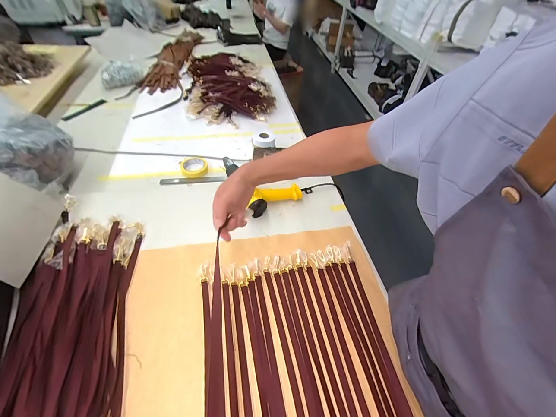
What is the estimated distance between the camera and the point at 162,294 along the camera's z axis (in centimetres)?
61.7

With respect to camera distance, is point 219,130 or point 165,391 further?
point 219,130

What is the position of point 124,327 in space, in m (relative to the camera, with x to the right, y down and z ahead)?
(-0.349, 0.271, 0.576)

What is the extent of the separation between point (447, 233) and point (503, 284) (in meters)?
0.078

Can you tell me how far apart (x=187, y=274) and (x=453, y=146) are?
2.049ft

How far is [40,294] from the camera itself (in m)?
0.597

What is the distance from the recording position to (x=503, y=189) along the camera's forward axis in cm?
20.7

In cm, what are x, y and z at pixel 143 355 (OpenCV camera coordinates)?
(-28.7, 31.4, 54.1)

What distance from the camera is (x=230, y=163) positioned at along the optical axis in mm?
892

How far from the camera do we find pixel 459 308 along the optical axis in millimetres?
258

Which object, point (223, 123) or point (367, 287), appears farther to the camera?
point (223, 123)

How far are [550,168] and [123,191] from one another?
3.375 feet

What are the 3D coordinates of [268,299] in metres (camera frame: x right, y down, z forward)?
(-0.024, 0.236, 0.656)

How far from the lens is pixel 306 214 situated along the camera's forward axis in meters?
0.847

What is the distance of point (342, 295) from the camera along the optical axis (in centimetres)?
67.3

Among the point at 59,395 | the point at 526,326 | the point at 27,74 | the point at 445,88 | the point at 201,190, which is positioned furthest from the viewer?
the point at 27,74

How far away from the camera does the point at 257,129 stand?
125.2 cm

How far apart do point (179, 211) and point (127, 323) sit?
1.288 feet

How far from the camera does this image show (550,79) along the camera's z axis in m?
0.181

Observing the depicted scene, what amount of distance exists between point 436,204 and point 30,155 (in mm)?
1037

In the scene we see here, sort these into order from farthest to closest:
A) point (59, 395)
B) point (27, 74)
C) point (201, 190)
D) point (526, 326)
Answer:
point (27, 74) → point (201, 190) → point (59, 395) → point (526, 326)

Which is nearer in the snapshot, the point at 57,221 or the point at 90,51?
the point at 57,221

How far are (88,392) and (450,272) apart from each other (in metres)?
0.651
